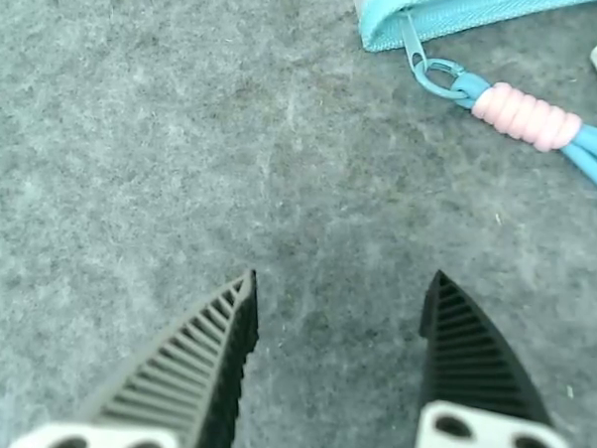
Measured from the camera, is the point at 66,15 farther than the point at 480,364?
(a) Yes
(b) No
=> (a) Yes
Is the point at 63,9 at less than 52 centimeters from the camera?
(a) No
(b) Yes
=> (b) Yes
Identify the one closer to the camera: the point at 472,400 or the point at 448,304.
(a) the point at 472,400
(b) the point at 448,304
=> (a) the point at 472,400
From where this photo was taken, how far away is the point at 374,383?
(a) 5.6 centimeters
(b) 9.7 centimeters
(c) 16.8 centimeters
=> (c) 16.8 centimeters
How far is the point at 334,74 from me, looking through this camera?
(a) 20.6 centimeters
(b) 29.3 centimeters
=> (a) 20.6 centimeters
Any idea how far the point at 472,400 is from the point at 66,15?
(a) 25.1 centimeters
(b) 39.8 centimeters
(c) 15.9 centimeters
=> (a) 25.1 centimeters
